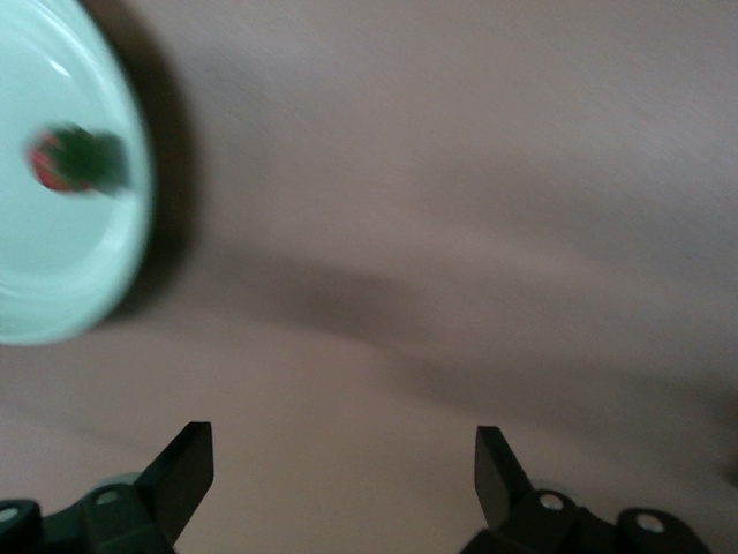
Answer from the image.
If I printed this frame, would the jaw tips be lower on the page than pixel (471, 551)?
No.
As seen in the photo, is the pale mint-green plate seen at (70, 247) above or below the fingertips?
Above.
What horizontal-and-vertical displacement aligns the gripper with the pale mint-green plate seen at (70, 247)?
Left: 15.0 centimeters, up: 7.4 centimeters.
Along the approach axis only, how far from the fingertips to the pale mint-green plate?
Approximately 7.7 centimeters.
